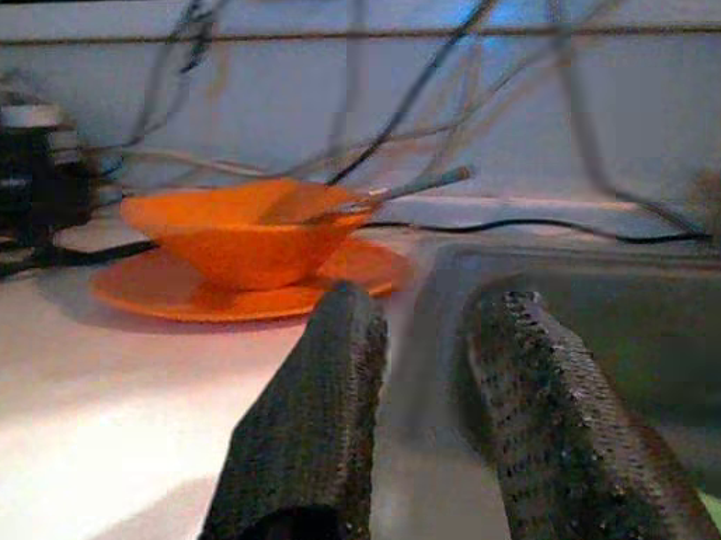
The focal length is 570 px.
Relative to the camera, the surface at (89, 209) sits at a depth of 64.6cm.
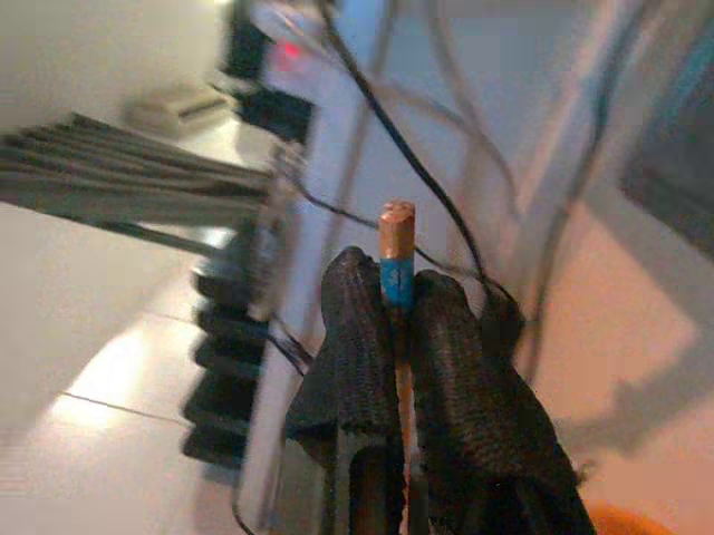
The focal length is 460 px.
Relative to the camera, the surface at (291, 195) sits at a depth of 40.9cm.
